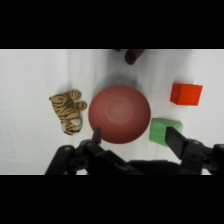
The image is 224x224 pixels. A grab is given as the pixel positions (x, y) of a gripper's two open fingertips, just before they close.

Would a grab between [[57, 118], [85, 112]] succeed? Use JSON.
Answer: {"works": true}

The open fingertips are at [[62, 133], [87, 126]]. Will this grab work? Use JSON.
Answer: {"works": false, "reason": "off_balance"}

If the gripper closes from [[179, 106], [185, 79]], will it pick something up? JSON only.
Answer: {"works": true}

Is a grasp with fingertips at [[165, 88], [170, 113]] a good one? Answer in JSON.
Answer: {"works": false, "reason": "slips"}

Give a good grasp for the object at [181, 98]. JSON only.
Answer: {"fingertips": [[181, 108], [188, 78]]}

